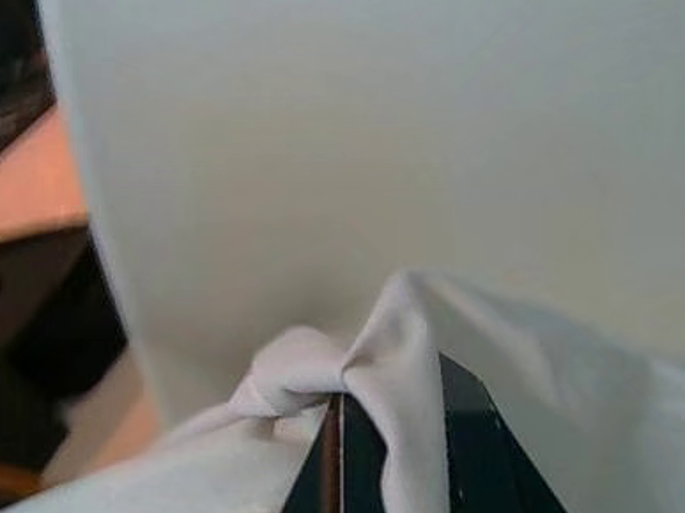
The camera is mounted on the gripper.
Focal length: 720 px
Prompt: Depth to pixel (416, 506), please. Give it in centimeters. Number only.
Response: 7.0

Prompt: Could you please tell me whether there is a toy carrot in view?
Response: No, there isn't.

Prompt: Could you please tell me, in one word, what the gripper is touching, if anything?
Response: Cloth

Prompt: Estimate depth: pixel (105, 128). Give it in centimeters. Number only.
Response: 36.6

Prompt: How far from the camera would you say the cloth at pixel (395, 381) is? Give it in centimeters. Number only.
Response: 8.2

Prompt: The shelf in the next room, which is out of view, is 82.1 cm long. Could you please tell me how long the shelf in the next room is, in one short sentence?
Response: The shelf in the next room is 82.1 cm long.

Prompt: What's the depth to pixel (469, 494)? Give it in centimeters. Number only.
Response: 7.0

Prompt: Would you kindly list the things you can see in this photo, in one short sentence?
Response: I can see a white cloth, dark gripper fingers, a large pale surface, and some blurry orange-brown and dark shapes on the left.

